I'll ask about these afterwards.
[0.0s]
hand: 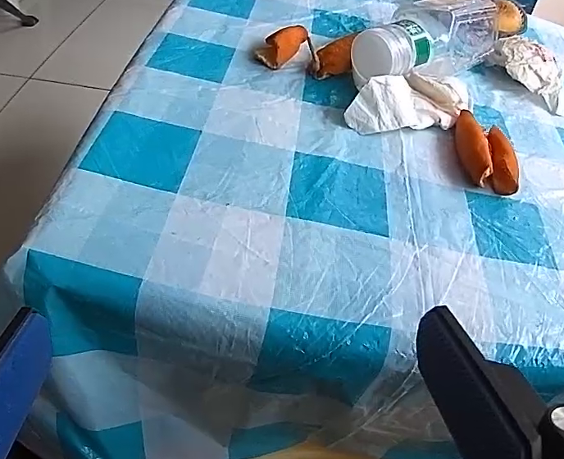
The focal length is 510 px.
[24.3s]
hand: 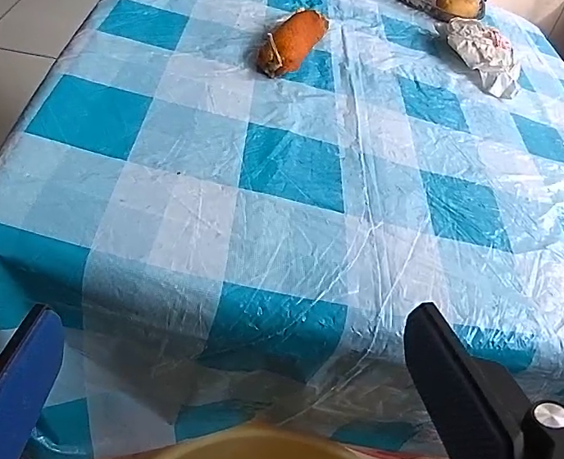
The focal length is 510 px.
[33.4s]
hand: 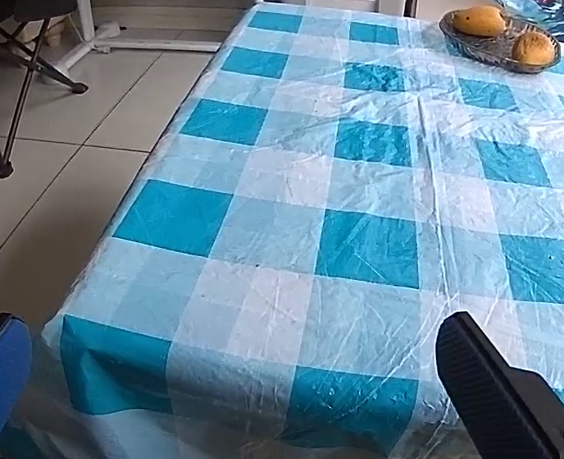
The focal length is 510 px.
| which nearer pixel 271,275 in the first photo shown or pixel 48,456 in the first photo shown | Pixel 271,275 in the first photo shown. |
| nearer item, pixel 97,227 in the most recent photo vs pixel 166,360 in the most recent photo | Pixel 166,360 in the most recent photo. |
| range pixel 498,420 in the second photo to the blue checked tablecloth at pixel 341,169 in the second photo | 8 inches. |
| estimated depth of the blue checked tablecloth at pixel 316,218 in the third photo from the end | 10 inches. |
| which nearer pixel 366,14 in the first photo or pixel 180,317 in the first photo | Pixel 180,317 in the first photo. |
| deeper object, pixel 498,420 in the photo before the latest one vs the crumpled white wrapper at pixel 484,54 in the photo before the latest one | The crumpled white wrapper at pixel 484,54 in the photo before the latest one. |
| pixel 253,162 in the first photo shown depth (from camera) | 11 inches. |
